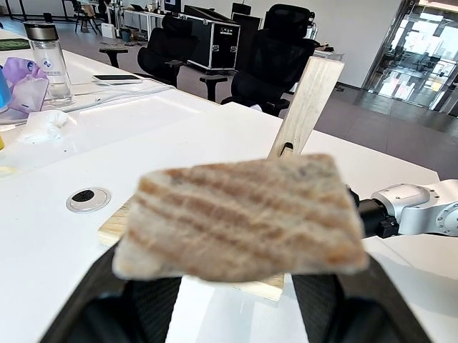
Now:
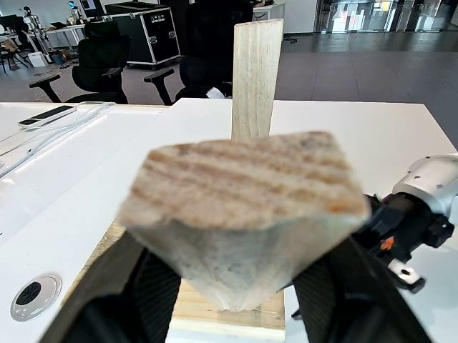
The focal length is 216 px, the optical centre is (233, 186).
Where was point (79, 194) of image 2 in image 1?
[135, 143]
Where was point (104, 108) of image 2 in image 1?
[166, 88]
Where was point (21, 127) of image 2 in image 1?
[94, 80]
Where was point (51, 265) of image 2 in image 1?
[104, 183]
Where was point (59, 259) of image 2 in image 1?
[111, 181]
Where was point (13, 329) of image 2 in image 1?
[65, 215]
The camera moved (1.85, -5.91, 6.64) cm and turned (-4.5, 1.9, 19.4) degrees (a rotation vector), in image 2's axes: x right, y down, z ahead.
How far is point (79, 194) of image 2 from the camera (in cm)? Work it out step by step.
In image 1: (135, 143)
Lens distortion: small
Without the rotation = (135, 143) rotated by (4.5, -1.9, -19.4) degrees = (113, 162)
Shift in x = 113 - 79 = 34 px
Pixels from centre = 113 - 233 = -120 px
Depth = (focal length * move right - pixels from centre * move ahead) / shift = (216 * 1.85 - (-120) * 6.64) / 34 = (399.6 - (-796.8)) / 34 = 1196.4 / 34 = 35.2 cm
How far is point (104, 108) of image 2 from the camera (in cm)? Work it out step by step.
In image 1: (166, 88)
Lens distortion: small
Without the rotation = (166, 88) rotated by (4.5, -1.9, -19.4) degrees = (122, 97)
Shift in x = 122 - 104 = 18 px
Pixels from centre = 122 - 233 = -111 px
Depth = (focal length * move right - pixels from centre * move ahead) / shift = (216 * 1.85 - (-111) * 6.64) / 18 = (399.6 - (-737.04)) / 18 = 1136.64 / 18 = 63.1 cm
